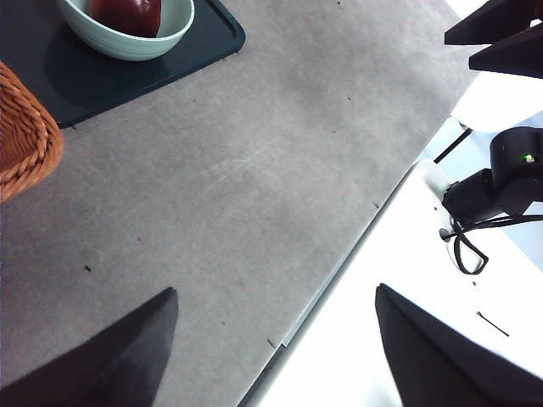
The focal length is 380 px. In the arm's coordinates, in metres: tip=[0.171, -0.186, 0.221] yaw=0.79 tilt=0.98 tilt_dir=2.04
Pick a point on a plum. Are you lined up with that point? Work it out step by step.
Plum: at (127, 15)
Going straight down, the gripper lands at: (162, 377)
Offset right in the picture ≈ -0.084 m
Offset up in the picture ≈ 0.280 m
Picture right, in the arm's axes = (cos(yaw), sin(yaw)) = (cos(0.79), sin(0.79)) = (0.704, 0.710)
Picture up, in the arm's axes = (-sin(yaw), cos(yaw)) = (-0.710, 0.704)
Move = offset right * picture right + offset up * picture up = -0.084 * (0.704, 0.710) + 0.280 * (-0.710, 0.704) = (-0.258, 0.137) m
Target = tip + move = (0.171, -0.186) + (-0.258, 0.137) = (-0.087, -0.049) m
Length of the move = sqrt((-0.258)^2 + 0.137^2) = 0.292 m
Lined up (within 0.02 m)? 0.292 >= 0.02, so no
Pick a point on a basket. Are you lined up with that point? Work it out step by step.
Basket: at (26, 135)
Going straight down, the gripper lands at: (162, 377)
Offset right in the picture ≈ -0.119 m
Offset up in the picture ≈ 0.131 m
Picture right, in the arm's axes = (cos(yaw), sin(yaw)) = (cos(0.79), sin(0.79)) = (0.704, 0.710)
Picture up, in the arm's axes = (-sin(yaw), cos(yaw)) = (-0.710, 0.704)
Move = offset right * picture right + offset up * picture up = -0.119 * (0.704, 0.710) + 0.131 * (-0.710, 0.704) = (-0.177, 0.008) m
Target = tip + move = (0.171, -0.186) + (-0.177, 0.008) = (-0.006, -0.178) m
Length of the move = sqrt((-0.177)^2 + 0.008^2) = 0.177 m
Lined up (within 0.02 m)? 0.177 >= 0.02, so no
